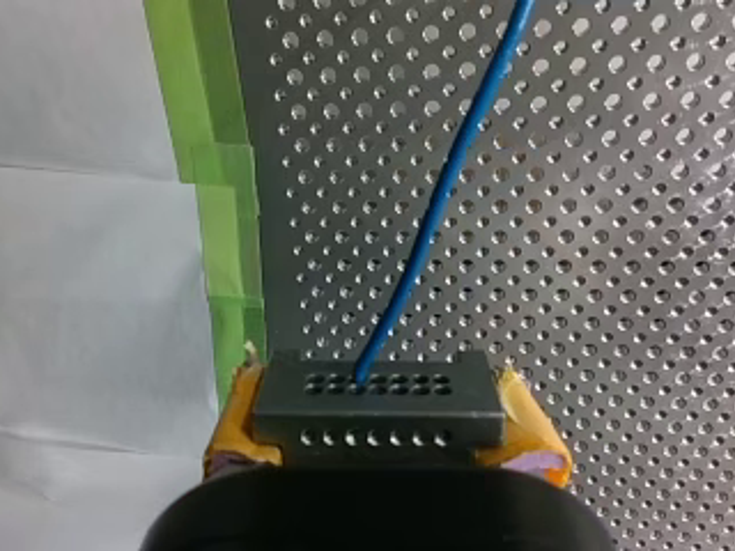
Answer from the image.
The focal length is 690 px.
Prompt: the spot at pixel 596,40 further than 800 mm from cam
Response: no

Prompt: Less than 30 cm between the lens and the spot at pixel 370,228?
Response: no

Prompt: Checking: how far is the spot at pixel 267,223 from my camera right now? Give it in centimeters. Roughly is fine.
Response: 45 cm

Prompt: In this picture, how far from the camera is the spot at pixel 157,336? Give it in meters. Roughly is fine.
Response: 0.51 m

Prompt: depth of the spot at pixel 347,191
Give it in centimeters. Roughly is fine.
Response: 43 cm

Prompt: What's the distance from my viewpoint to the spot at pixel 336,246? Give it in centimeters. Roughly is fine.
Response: 45 cm

